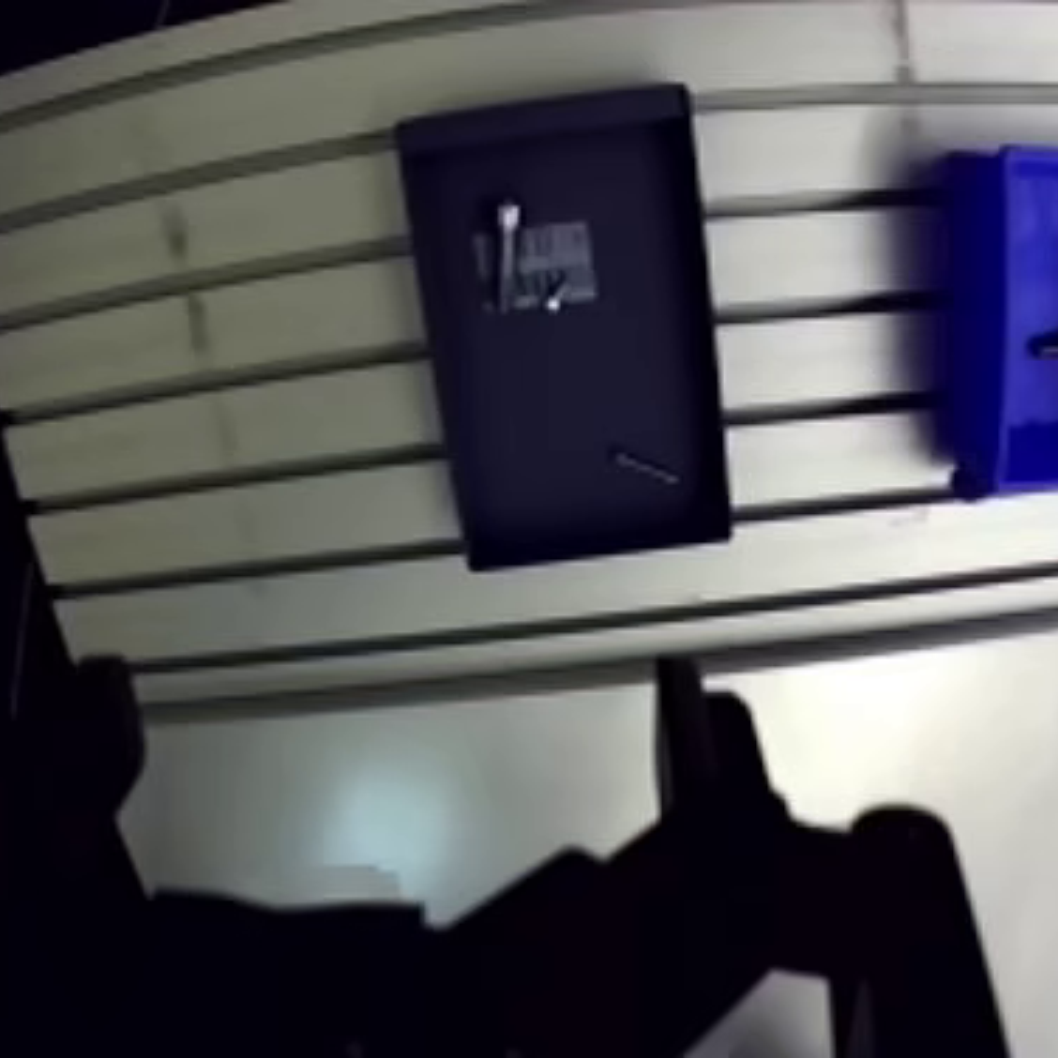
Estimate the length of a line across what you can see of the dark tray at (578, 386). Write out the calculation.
Actual size ≈ 12.6 cm
Edges: (432, 346), (711, 309)
Size in the image = √((711 − 432)² + (346 − 309)²) = 281 px
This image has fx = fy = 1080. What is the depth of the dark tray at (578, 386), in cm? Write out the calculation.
Depth = focal length × actual size / size in the image = 1080 × 12.6 / 281 = 48.4 cm
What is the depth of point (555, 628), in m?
0.556
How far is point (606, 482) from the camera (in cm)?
51.5
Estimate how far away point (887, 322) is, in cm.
49.1
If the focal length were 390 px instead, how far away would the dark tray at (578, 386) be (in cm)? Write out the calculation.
Depth = focal length × actual size / size in the image = 390 × 12.6 / 281 = 17.5 cm
